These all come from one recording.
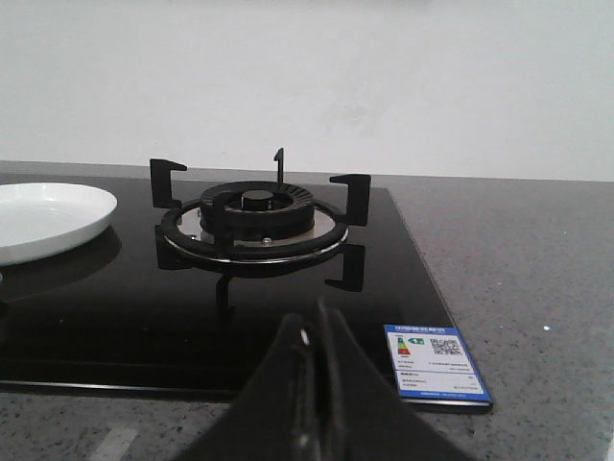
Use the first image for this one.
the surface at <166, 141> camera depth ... 72 cm
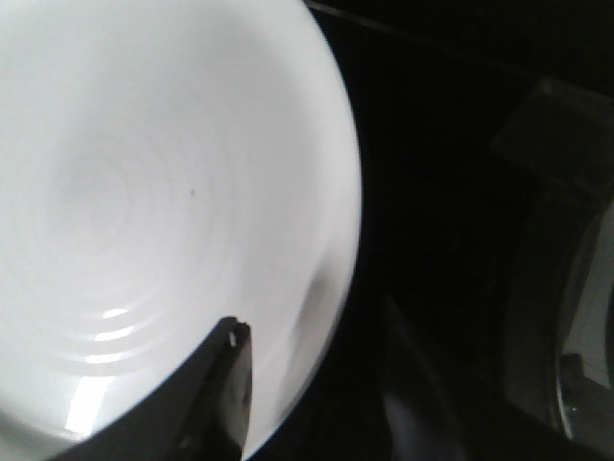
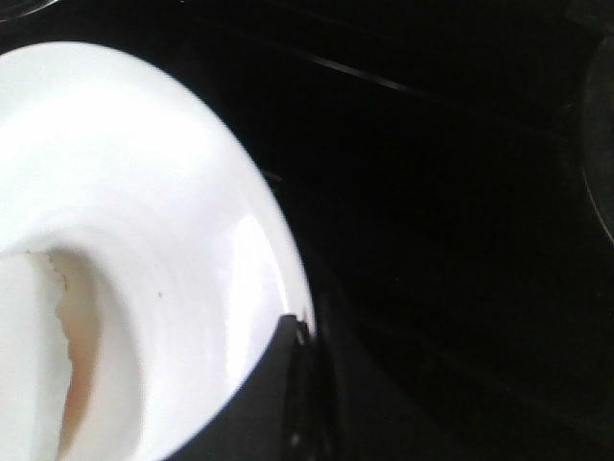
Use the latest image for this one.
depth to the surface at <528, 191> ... 19 cm
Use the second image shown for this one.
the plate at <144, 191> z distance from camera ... 15 cm
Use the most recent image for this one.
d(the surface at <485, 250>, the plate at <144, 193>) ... 13 cm
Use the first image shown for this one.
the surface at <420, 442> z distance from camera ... 6 cm
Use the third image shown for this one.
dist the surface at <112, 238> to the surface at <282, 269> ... 6 cm
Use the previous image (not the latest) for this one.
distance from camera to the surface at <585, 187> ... 12 cm
